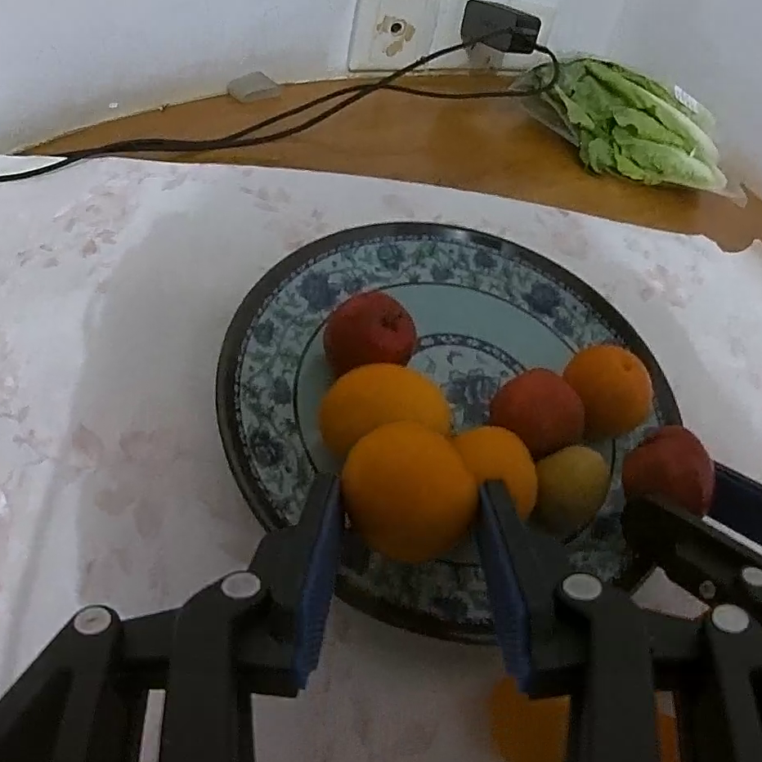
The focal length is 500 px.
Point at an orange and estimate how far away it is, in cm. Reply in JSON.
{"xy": [405, 484], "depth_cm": 10.9}
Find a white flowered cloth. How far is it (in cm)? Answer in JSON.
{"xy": [15, 459], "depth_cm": 13.0}
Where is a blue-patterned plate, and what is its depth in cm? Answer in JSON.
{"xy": [491, 307], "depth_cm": 21.8}
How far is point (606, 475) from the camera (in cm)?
15.2
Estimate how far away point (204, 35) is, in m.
0.288
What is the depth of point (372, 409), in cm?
13.8
